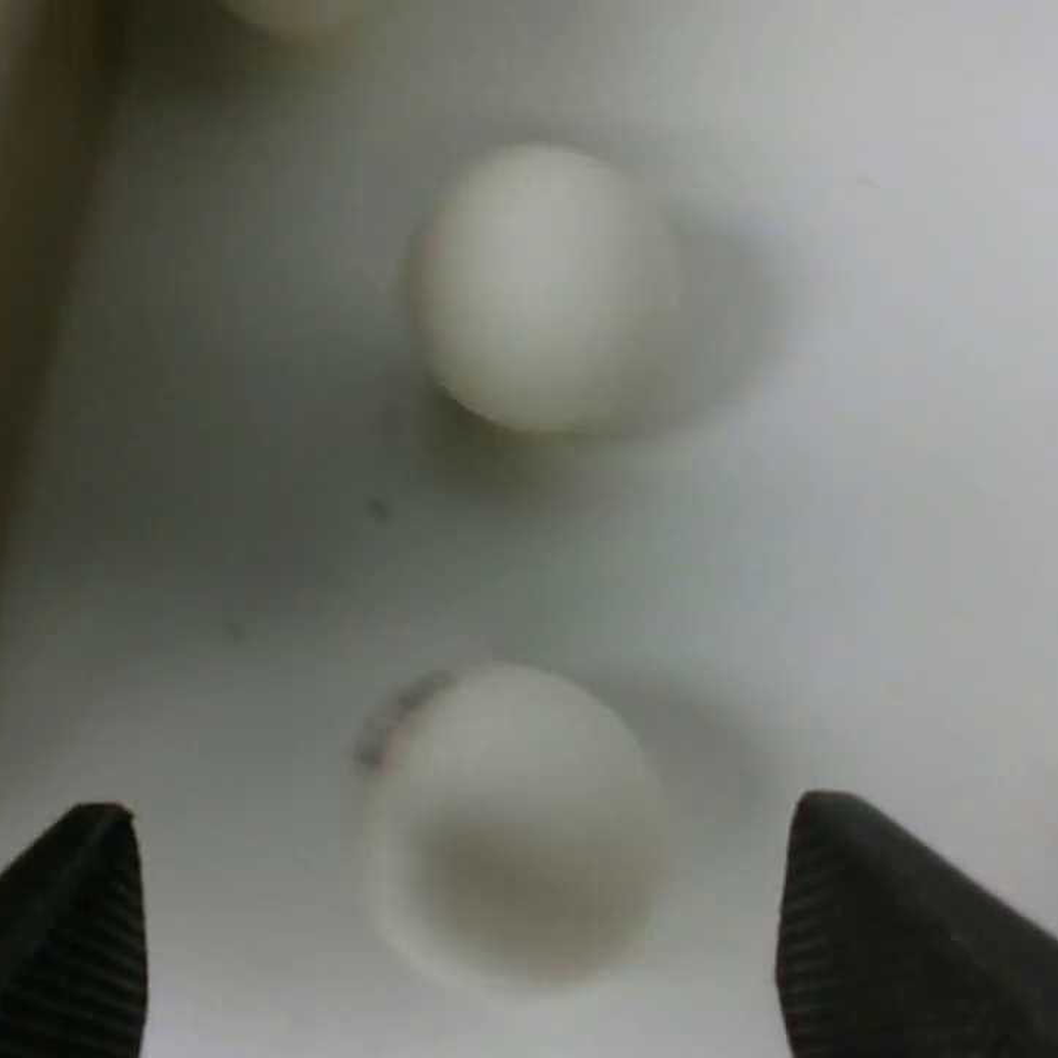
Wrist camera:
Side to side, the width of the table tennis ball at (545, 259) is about 1.5 inches.
